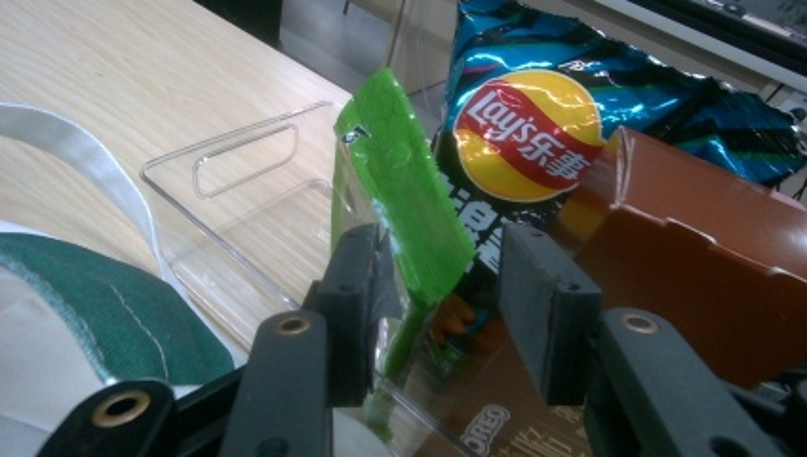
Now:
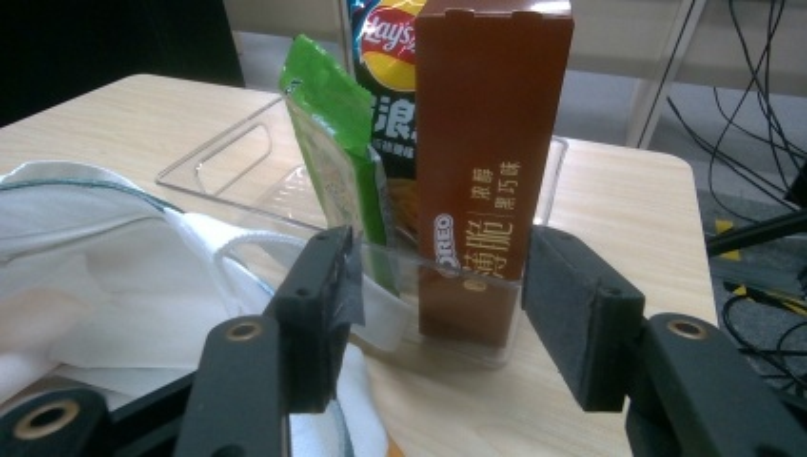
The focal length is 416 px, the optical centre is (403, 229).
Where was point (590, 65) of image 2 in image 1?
hidden
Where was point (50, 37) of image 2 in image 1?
out of view
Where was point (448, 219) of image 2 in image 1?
[503, 413]
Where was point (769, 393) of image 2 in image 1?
on the gripper
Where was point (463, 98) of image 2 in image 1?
hidden
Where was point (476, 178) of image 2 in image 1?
hidden
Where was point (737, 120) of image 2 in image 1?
hidden
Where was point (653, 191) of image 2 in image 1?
hidden
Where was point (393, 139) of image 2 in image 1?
hidden
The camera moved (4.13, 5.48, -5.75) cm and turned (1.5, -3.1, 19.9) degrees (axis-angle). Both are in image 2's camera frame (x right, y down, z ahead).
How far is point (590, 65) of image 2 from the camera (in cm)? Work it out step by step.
Same point in image 1: hidden, so can't triangulate
Estimated depth ≈ 140.6 cm
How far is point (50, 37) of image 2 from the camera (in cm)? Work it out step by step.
Same point in image 1: out of view, so can't triangulate
Estimated depth ≈ 113.8 cm
